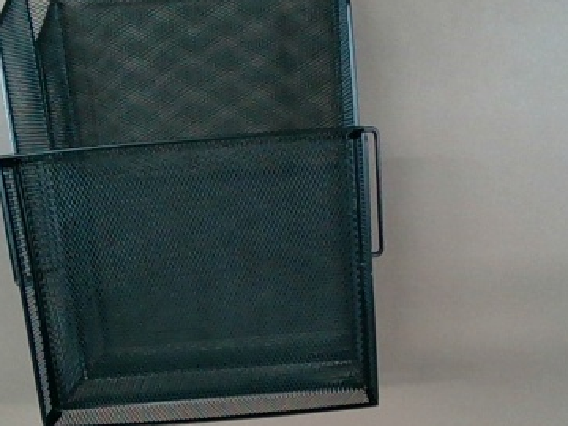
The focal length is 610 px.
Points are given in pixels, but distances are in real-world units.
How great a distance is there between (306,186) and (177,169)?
118 mm

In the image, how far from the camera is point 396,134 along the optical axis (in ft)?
1.837

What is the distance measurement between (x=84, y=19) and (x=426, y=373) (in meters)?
0.452

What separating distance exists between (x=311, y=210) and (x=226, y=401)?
19.4 cm

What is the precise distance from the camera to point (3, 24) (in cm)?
43.1

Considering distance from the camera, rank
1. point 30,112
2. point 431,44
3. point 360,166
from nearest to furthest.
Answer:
1. point 360,166
2. point 30,112
3. point 431,44

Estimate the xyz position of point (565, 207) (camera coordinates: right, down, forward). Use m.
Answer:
(0.261, -0.005, 0.568)

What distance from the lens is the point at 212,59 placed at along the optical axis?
550mm

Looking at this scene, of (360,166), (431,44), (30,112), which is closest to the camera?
(360,166)

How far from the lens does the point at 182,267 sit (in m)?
0.565

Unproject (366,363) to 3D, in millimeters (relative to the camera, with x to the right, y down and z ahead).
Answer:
(62, 113, 451)

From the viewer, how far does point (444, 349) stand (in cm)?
58.2

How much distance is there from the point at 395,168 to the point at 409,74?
8.2cm

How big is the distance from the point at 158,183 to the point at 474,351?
339 millimetres

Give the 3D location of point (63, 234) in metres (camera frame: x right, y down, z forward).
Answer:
(-0.183, 0.018, 0.505)

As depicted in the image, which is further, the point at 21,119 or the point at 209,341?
the point at 209,341

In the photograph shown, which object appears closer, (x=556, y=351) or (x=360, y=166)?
(x=360, y=166)

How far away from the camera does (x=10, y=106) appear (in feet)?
1.400

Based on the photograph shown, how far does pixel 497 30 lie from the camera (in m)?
0.551

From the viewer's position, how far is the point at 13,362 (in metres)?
0.579

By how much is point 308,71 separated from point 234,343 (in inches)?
10.18

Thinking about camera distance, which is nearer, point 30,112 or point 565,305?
point 30,112

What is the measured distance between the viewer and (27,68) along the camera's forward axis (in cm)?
46.5
